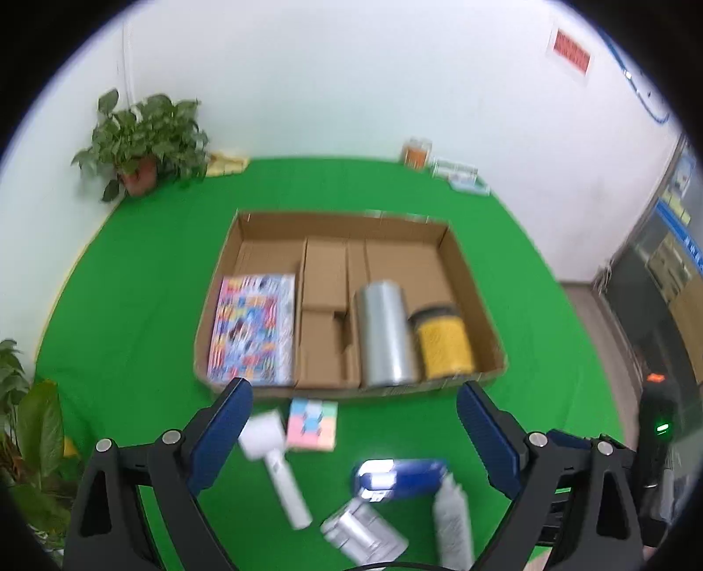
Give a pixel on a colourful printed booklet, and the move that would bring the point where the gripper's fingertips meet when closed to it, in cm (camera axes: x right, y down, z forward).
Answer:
(253, 330), offset (-13.1, 0.2, 21.5)

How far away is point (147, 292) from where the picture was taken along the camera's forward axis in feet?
1.332

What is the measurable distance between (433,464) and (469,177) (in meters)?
0.880

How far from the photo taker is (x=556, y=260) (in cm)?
133.5

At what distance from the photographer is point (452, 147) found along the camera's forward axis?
0.810m

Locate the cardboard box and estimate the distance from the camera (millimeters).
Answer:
(477, 308), 391 millimeters

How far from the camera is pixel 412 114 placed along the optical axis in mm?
711

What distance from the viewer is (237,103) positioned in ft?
2.011

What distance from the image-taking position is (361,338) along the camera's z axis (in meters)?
0.331

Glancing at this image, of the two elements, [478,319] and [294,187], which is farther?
[294,187]

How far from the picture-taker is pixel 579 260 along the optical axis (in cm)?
135.7

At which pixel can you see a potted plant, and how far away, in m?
(145, 145), 0.473 m

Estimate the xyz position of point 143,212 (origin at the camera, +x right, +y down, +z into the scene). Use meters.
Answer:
(-0.567, -0.244, 0.552)

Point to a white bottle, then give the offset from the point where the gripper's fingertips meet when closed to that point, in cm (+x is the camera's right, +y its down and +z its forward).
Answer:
[451,523], offset (11.7, 22.5, 9.4)

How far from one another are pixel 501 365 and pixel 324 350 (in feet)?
0.794

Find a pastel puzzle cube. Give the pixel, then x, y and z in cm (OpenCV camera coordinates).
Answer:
(312, 424), at (-4.2, 13.2, 27.2)

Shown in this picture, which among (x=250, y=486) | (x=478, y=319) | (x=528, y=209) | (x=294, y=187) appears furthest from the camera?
(x=528, y=209)

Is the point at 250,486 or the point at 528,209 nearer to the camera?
the point at 250,486

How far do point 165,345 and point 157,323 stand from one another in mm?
53

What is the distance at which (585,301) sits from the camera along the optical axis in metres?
1.554

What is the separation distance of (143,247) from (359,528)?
65.8cm

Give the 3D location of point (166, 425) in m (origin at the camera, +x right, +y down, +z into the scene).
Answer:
(-0.254, 0.169, 0.282)

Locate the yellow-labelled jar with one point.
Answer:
[444, 347]
